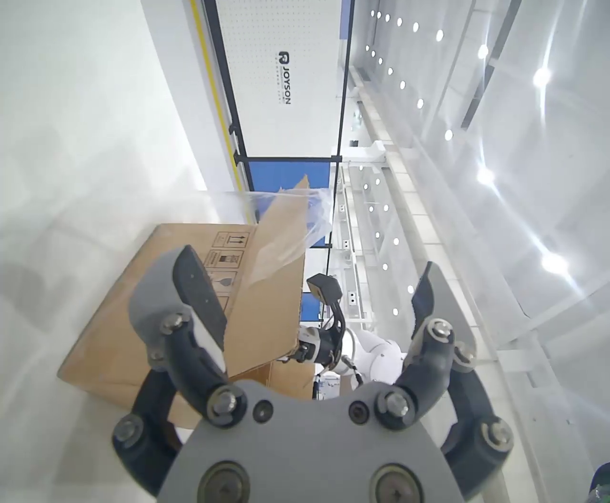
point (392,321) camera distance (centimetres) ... 663.4
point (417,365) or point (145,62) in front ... point (417,365)
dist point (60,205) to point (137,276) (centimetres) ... 11.1
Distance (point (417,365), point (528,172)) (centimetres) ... 599.6
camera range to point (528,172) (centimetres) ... 410.4
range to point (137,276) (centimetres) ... 28.4
